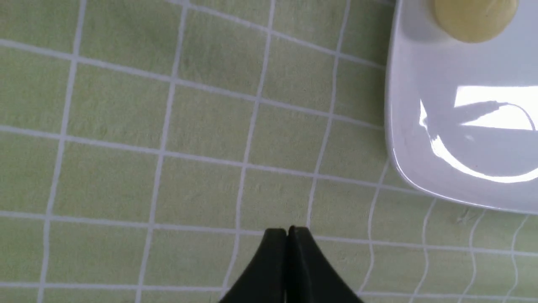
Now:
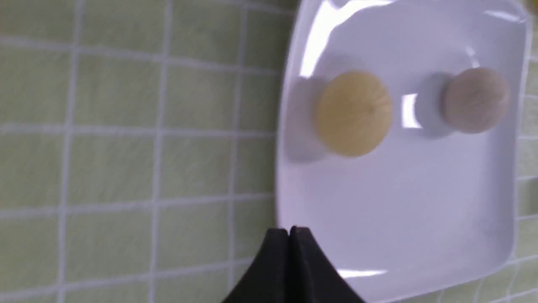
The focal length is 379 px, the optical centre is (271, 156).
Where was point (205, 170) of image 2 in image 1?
[318, 17]
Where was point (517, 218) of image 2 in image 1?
out of view
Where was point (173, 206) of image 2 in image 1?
[281, 44]
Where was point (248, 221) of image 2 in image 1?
[346, 84]
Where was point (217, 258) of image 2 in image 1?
[311, 112]
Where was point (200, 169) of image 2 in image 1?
[313, 15]
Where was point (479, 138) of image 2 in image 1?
out of view
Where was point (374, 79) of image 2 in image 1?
out of view
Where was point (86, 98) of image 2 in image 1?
out of view
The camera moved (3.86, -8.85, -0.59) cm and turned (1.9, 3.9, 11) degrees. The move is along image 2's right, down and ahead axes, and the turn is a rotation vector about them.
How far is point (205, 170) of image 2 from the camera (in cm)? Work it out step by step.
In image 1: (318, 17)
Lens distortion: small
Corrected for the turn = (318, 17) rotated by (-1.9, -3.9, -11) degrees = (266, 28)
Disparity in y = 28 − 170 = -142 px
Pixels from centre = 28 − 156 = -128 px
Depth = (focal length × move down − pixels from centre × move ahead) ÷ disparity = (379 × (-8.85) − (-128) × (-0.59)) ÷ (-142) = (-3354.15 − 75.52) ÷ (-142) = -3429.67 ÷ (-142) = 24.2 cm
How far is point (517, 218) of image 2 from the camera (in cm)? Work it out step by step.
In image 1: out of view, so can't triangulate
Depth by eye ≈ 38.1 cm
